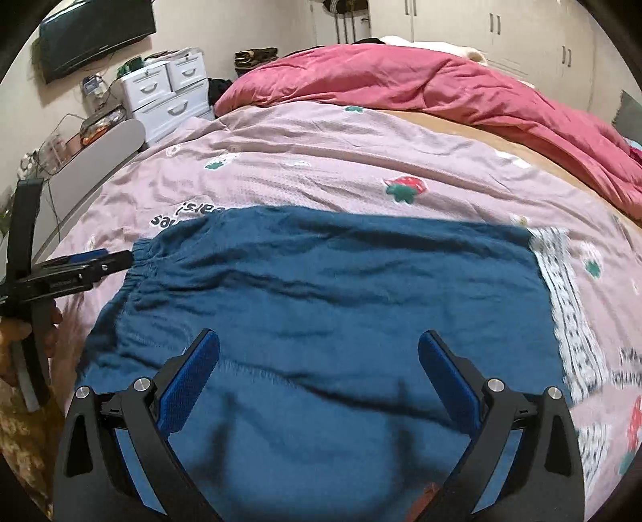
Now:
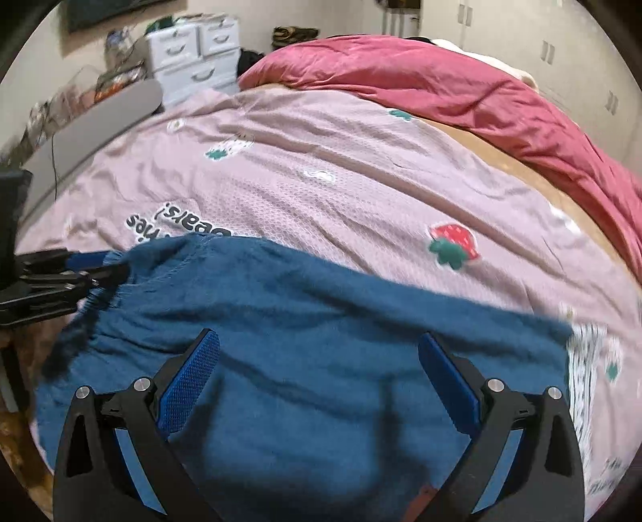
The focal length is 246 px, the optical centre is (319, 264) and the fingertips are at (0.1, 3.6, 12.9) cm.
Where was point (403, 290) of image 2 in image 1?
[368, 216]
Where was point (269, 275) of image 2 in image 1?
[273, 223]
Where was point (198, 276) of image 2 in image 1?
[222, 233]
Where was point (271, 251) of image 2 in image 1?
[272, 209]
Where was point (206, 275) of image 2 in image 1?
[227, 233]
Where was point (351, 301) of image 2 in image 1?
[331, 225]
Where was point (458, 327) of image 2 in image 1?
[413, 231]
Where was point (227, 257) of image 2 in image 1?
[242, 217]
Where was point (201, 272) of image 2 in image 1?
[223, 232]
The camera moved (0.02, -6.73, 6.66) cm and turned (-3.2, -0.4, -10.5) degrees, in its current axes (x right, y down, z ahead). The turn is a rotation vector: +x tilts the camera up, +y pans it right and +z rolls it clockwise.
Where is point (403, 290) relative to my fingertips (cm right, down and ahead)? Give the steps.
In image 1: (368, 216)
Lens distortion: small
Without the rotation = (368, 216) rotated by (3.2, 0.4, 10.5) degrees = (380, 212)
Shift in y = 212 - 290 = -78 px
Pixels from centre = 212 - 264 = -52 px
Depth = (focal length * move down - pixels from centre * move ahead) / shift = (246 * (-6.73) - (-52) * 6.66) / (-78) = (-1655.58 - (-346.32)) / (-78) = -1309.26 / (-78) = 16.8 cm
Right of the camera ~ 6.0 cm
Down from the camera ~ 1.9 cm
Offset = (right, down, depth) - fingertips = (6.0, 1.9, 16.8) - (0.1, 3.6, 12.9) = (5.9, -1.7, 3.9) cm
Between the fingers? no
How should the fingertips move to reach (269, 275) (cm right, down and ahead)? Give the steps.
In image 1: (273, 223)
Lens distortion: small
Without the rotation = (273, 223) rotated by (3.2, 0.4, 10.5) degrees = (284, 201)
Shift in y = 201 - 275 = -74 px
Pixels from centre = 201 - 264 = -63 px
Depth = (focal length * move down - pixels from centre * move ahead) / shift = (246 * (-6.73) - (-63) * 6.66) / (-74) = (-1655.58 - (-419.58)) / (-74) = -1236 / (-74) = 16.7 cm
Right of the camera = (x - centre x) * depth / focal length = (269 - 319) * 16.7 / 246 = -3.4 cm
Down from the camera = (y - centre y) * depth / focal length = (275 - 264) * 16.7 / 246 = 0.7 cm
Offset = (right, down, depth) - fingertips = (-3.4, 0.7, 16.7) - (0.1, 3.6, 12.9) = (-3.5, -2.9, 3.8) cm
Between the fingers? no
